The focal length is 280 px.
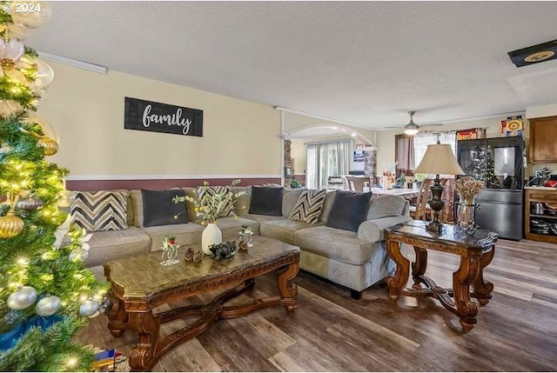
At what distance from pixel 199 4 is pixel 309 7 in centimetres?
76

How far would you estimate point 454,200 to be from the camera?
5.49 metres

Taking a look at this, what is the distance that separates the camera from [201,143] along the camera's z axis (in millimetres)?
4098

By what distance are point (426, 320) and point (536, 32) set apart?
97.1 inches

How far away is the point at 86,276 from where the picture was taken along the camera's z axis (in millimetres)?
1114

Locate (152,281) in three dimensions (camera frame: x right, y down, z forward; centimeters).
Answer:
(-74, 56, 163)

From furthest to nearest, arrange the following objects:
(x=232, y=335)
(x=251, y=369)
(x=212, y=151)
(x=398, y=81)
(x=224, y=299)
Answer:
(x=212, y=151)
(x=398, y=81)
(x=224, y=299)
(x=232, y=335)
(x=251, y=369)

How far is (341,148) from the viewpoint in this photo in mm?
8742

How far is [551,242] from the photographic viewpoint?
4422mm

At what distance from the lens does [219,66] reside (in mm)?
3055

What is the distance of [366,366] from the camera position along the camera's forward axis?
162 centimetres

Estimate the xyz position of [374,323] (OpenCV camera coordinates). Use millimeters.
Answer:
(725, 1037, 2074)

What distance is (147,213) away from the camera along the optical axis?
3125 mm

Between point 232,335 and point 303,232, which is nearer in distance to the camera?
point 232,335

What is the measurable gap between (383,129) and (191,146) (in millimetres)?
5225

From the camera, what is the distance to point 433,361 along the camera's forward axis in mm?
1665

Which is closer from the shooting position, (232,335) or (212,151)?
(232,335)

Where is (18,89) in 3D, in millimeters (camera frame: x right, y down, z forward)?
(-944, -354, 1000)

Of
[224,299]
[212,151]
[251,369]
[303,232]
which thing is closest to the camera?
[251,369]

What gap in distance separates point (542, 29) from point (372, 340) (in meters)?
2.72

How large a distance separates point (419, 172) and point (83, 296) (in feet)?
8.08

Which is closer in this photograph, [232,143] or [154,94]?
[154,94]

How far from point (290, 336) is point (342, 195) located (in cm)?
171
